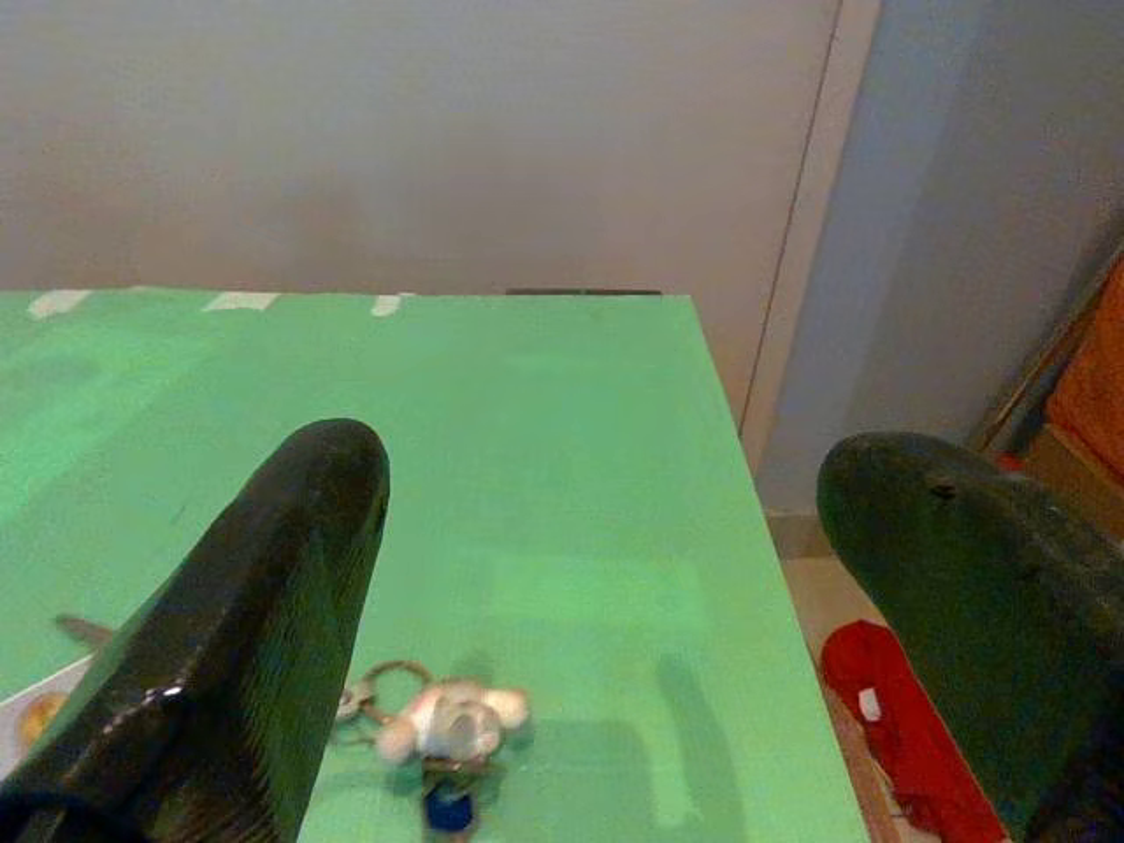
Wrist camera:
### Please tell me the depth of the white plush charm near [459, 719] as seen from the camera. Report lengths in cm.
The depth is 23 centimeters.

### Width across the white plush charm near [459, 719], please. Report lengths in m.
My estimate is 0.03 meters.

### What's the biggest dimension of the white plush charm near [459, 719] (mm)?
49 millimeters end to end.

